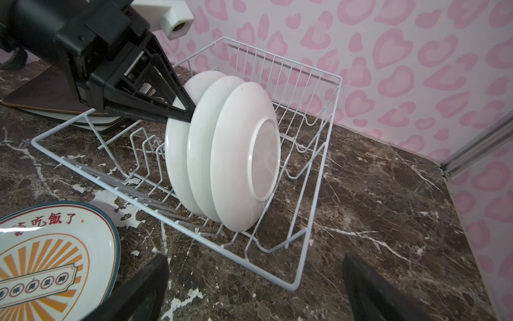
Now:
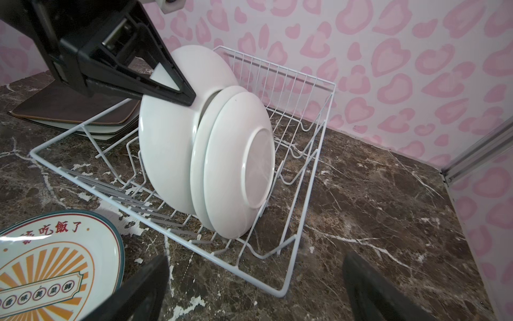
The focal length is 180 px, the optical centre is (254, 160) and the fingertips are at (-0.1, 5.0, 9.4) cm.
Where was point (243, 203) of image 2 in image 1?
[250, 196]
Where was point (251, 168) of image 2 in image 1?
[256, 161]
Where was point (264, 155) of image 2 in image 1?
[269, 148]
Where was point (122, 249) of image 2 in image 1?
[118, 242]
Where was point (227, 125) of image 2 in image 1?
[233, 117]
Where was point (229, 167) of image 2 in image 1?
[235, 160]
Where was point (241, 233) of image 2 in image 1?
[248, 226]
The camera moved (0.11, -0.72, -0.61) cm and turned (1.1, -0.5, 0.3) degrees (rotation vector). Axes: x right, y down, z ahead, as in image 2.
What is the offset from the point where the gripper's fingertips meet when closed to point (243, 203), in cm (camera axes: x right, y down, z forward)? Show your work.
Same point in image 1: (250, 196)
Lens distortion: small
With the camera's turn undone = (250, 196) rotated by (-1.1, 0.5, -0.3) degrees = (252, 200)
Disparity in x = 252 - 243 = 9 px, too small to triangulate
Depth by eye ≈ 23.0 cm
Right of the camera ≈ -1.4 cm
Down from the camera ≈ 5.0 cm
Offset = (right, down, depth) - fingertips = (-1.4, 5.0, 23.0) - (-0.1, 5.0, 9.4) = (-1.3, 0.0, 13.6) cm
Would the fingertips close on that exact spot? no
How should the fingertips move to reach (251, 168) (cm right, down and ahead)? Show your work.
Same point in image 1: (256, 161)
Lens distortion: small
With the camera's turn undone = (256, 161) rotated by (-1.1, 0.5, -0.3) degrees = (258, 164)
Disparity in x = 258 - 251 = 7 px, too small to triangulate
Depth by eye ≈ 23.3 cm
Right of the camera ≈ -0.5 cm
Down from the camera ≈ 0.9 cm
Offset = (right, down, depth) - fingertips = (-0.5, 0.9, 23.3) - (-0.1, 5.0, 9.4) = (-0.4, -4.1, 13.9) cm
Would the fingertips close on that exact spot? no
